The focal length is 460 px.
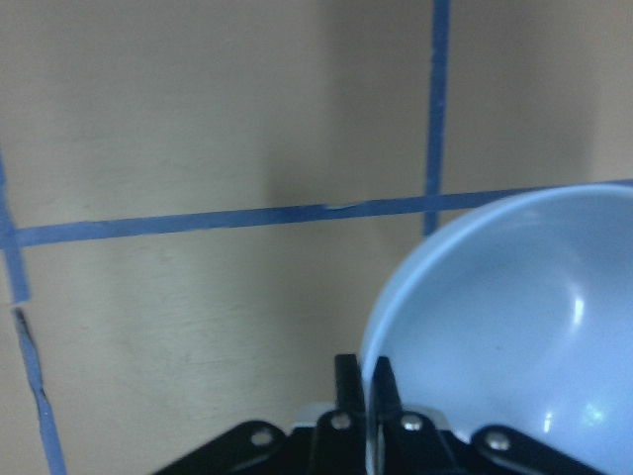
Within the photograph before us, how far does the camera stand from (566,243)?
19.0 centimetres

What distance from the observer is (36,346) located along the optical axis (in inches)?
10.44

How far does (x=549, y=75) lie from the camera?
0.860 feet

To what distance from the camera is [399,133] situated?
0.852ft

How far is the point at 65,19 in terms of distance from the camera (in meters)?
0.222

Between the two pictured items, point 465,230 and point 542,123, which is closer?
point 465,230

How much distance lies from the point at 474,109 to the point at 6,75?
9.66 inches

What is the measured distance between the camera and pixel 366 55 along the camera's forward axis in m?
0.246

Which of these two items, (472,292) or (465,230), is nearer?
(465,230)

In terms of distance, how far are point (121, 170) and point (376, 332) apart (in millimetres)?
169

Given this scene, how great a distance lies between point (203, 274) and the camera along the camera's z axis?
26.6 cm

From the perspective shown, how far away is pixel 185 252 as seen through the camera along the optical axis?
10.29 inches

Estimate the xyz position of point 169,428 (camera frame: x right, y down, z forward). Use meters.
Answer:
(-0.095, 0.121, 0.292)

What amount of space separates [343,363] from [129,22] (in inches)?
7.64

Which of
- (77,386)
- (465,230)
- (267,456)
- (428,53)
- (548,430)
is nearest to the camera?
(267,456)

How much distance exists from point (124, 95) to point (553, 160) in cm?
24.6

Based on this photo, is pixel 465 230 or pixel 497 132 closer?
pixel 465 230

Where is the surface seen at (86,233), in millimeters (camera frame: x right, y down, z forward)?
(-127, -4, 251)

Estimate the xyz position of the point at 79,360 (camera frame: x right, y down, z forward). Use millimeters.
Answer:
(-142, 72, 271)

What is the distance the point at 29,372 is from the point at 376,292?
212mm

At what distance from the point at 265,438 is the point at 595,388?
158 mm

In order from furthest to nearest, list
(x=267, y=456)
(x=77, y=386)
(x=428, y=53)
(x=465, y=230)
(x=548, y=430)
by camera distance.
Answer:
(x=77, y=386)
(x=428, y=53)
(x=548, y=430)
(x=465, y=230)
(x=267, y=456)

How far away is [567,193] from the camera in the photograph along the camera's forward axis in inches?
6.54
